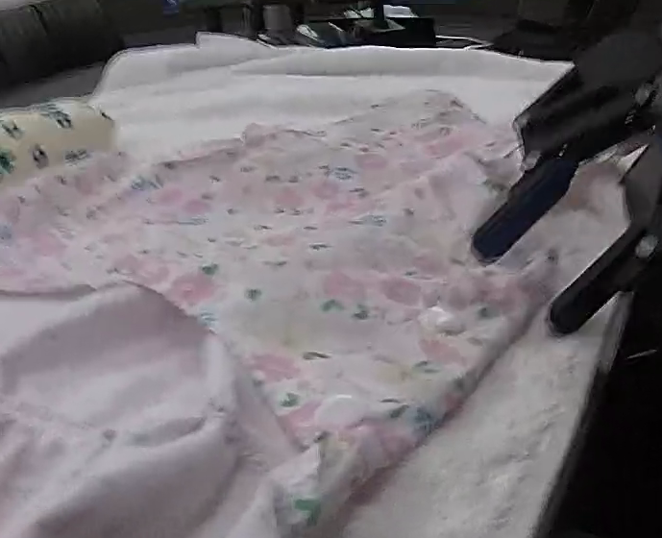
What's the camera's distance to the spot at x=57, y=457? I need it in inches. -> Close to 7.4 inches.
What's the z-distance of the spot at x=111, y=529 from the camera? I need it in inches. -> Roughly 6.3 inches from the viewpoint.
Checking: how far is the spot at x=300, y=419 from my camera right now? I need it in inches. -> Somewhere near 8.0 inches.
Let me check the distance from the spot at x=111, y=529 to the spot at x=318, y=308. I need it in inches. -> About 4.7 inches.
What's the length of the vector from the spot at x=464, y=406 to the spot at x=57, y=457? I need it in inches. -> 4.9 inches
What is the depth value of the spot at x=464, y=406? I need it in inches. -> Approximately 8.4 inches.
Depth reading at the spot at x=570, y=417? I need it in inches. -> Estimated at 8.3 inches.
From this vantage point, how far off is the spot at x=206, y=258? I need it in inches. -> The depth is 12.0 inches.
